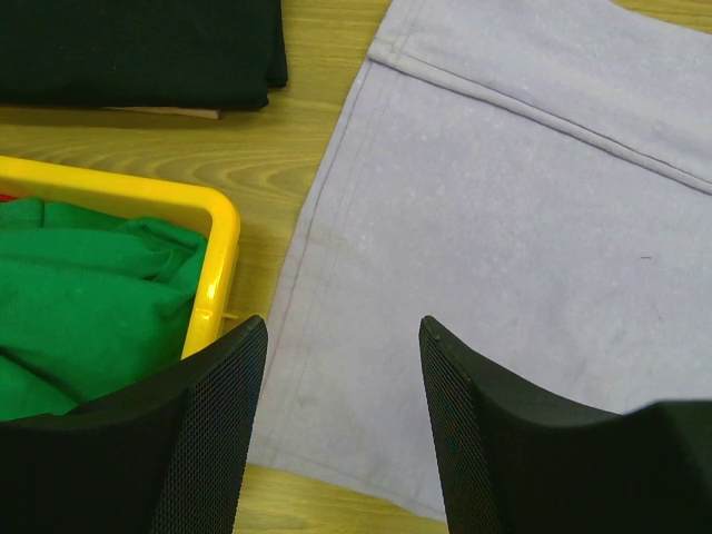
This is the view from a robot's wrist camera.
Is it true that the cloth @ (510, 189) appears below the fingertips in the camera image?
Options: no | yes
no
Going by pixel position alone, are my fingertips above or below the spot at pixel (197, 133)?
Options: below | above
below
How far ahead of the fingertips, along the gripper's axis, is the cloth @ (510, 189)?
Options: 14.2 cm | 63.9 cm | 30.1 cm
14.2 cm
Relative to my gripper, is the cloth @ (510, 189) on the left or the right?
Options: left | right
right
